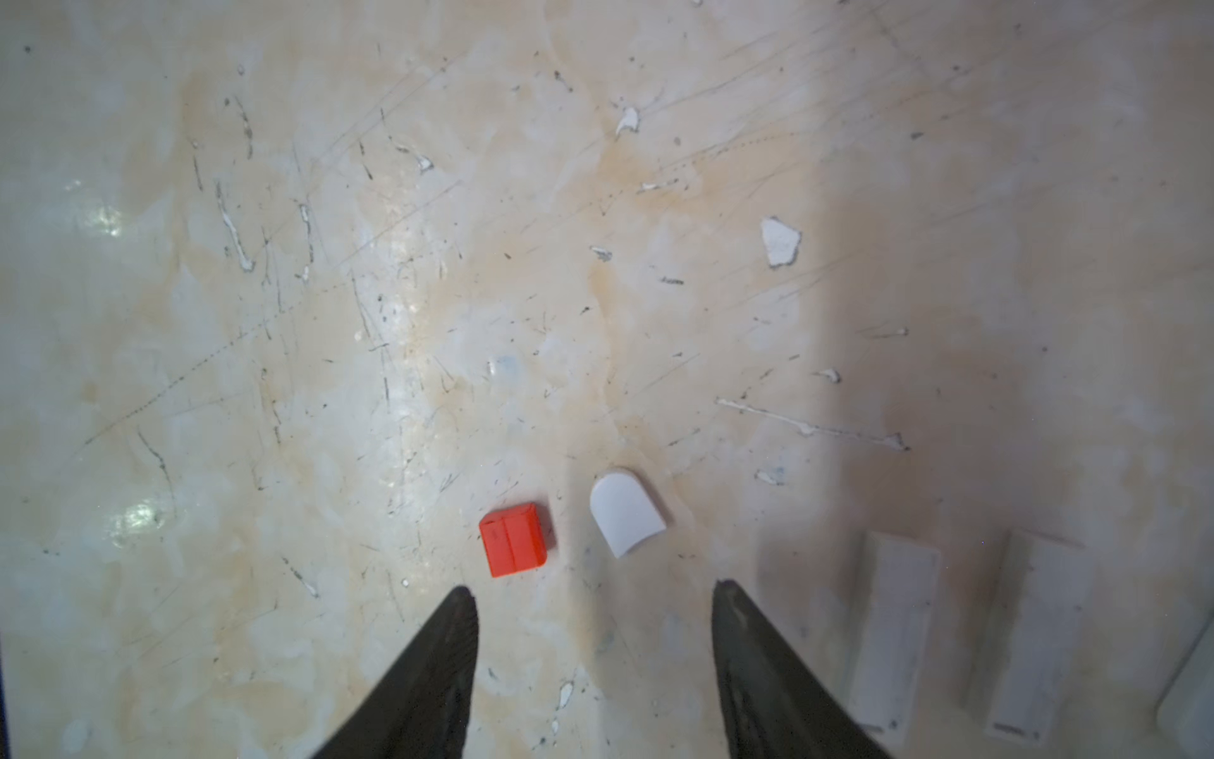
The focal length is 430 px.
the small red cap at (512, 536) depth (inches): 5
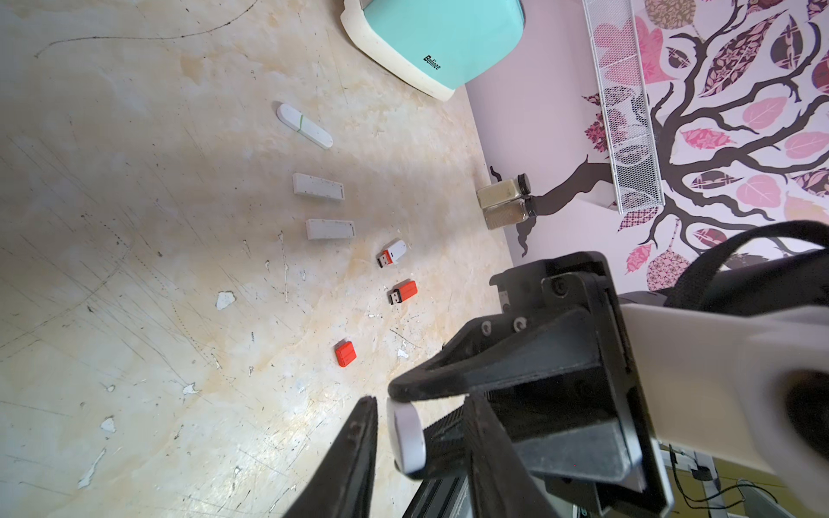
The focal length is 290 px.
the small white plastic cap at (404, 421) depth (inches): 4
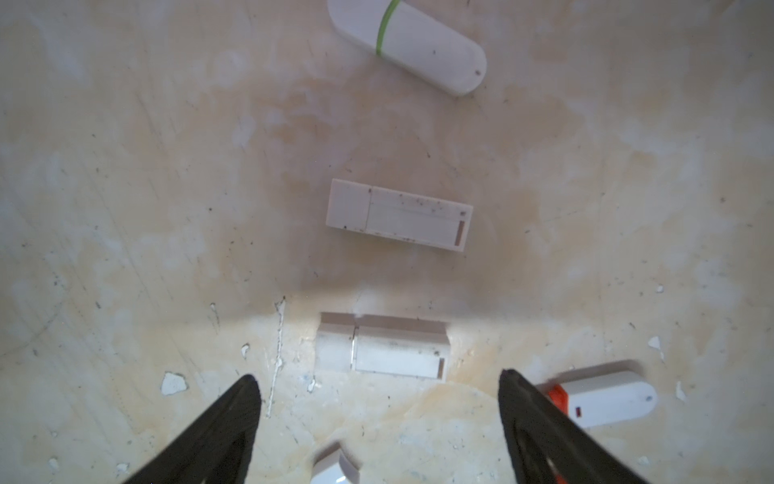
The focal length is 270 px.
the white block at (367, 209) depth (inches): 4
